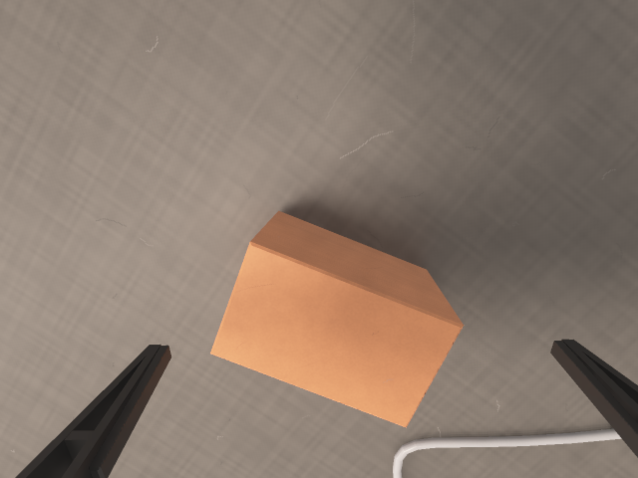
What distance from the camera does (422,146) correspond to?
0.15 meters

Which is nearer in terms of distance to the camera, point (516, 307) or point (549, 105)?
point (549, 105)

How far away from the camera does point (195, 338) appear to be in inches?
7.28

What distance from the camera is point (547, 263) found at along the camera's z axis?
0.16m

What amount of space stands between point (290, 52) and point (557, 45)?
104mm

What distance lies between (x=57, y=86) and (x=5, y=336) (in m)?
0.13

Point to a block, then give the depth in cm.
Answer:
(337, 319), 11.8 cm

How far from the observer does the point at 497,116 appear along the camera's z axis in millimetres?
150

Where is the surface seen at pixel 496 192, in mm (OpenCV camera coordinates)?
(77, -20, 158)

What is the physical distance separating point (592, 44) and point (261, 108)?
0.13m

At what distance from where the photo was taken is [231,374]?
18.9cm

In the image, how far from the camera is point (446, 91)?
0.15 meters

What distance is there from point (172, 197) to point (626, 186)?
197 millimetres

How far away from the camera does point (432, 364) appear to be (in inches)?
4.72

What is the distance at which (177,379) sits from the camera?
0.19 meters

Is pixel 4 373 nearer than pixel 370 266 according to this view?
No

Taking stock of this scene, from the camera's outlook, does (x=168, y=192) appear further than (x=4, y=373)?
No

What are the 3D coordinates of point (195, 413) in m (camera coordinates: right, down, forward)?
(-0.066, 0.094, 0.197)
